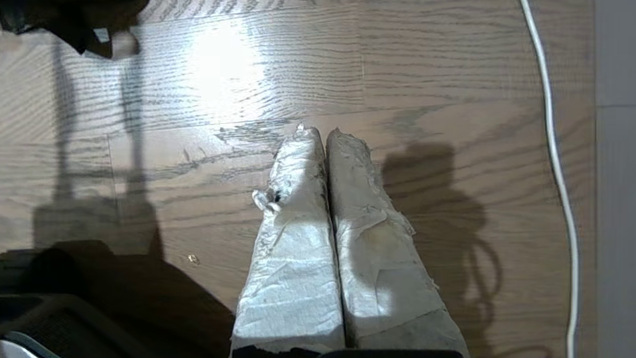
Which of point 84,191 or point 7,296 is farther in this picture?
point 84,191

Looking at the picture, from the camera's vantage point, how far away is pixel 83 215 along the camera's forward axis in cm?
54.0

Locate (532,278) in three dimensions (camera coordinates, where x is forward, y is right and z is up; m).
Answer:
(0.570, 0.272, -0.126)

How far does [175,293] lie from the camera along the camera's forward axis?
0.561 meters

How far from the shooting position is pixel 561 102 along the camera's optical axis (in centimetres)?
53.1

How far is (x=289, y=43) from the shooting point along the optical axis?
0.512 metres

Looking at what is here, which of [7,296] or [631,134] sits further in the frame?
[631,134]

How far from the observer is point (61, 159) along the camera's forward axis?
1.730 ft

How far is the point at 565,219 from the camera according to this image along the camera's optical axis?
21.90 inches

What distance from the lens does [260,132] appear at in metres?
0.528

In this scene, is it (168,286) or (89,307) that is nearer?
(89,307)

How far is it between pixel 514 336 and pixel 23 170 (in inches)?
26.61

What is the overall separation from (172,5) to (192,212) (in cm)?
25.5

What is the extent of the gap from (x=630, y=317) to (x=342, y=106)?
413 mm

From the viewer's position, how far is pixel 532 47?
52.0 centimetres

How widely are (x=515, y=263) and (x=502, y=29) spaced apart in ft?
0.950

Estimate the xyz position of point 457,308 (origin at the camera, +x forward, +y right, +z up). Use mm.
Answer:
(578, 181, -169)

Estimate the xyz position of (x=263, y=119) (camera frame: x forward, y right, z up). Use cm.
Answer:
(52.6, -6.7, 7.3)

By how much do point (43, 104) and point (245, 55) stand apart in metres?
0.264

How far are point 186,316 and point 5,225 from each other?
269 millimetres

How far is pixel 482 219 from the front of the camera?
0.553 metres
